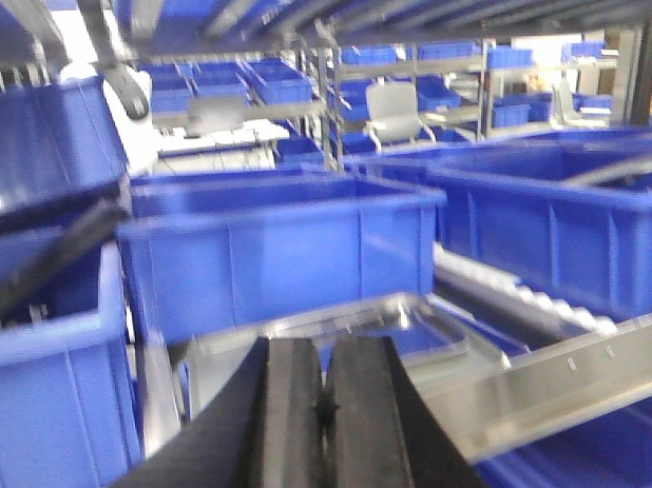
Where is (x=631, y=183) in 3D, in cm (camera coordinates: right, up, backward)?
(41.1, 8.2, -71.4)

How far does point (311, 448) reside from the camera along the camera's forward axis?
8.8cm

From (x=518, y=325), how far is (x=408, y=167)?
0.455 meters

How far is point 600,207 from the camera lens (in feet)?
2.234

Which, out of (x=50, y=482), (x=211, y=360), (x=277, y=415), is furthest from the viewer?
(x=211, y=360)

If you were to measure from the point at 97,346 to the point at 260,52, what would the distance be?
883 millimetres

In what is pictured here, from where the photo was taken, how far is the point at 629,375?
60.4 centimetres

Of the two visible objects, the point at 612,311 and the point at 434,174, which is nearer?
the point at 612,311

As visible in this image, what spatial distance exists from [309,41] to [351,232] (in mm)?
656

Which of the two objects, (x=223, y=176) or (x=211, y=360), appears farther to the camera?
(x=223, y=176)

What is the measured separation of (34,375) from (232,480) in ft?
1.309

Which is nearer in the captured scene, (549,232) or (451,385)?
(451,385)

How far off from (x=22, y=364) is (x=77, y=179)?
0.482m

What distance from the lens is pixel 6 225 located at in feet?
2.618

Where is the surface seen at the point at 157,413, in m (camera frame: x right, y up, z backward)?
(-0.172, -0.173, -0.539)

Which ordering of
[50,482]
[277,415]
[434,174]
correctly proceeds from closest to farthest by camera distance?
[277,415] → [50,482] → [434,174]

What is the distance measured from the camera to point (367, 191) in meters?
1.003

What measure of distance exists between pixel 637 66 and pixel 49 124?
150.0 cm

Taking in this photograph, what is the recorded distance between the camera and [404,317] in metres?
0.762

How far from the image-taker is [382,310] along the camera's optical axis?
2.522 ft

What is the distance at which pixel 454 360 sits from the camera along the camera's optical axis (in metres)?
0.626

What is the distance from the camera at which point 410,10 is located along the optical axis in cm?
110.4

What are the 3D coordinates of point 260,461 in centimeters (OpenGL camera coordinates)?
(-1.1, -3.4, -8.5)
